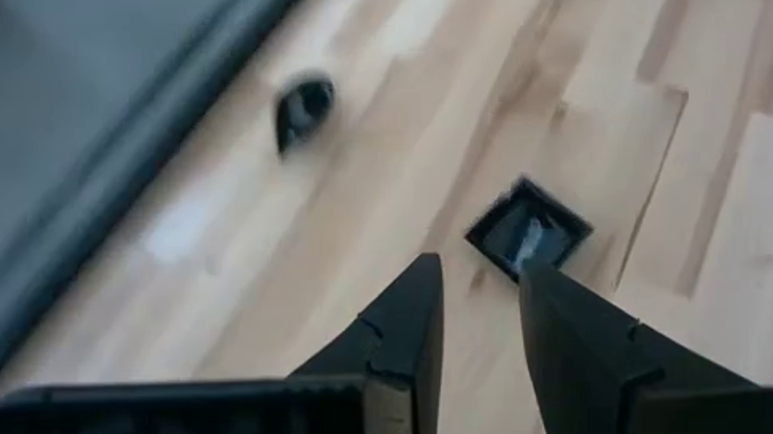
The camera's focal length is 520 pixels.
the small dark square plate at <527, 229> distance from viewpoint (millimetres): 351
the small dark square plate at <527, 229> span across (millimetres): 62
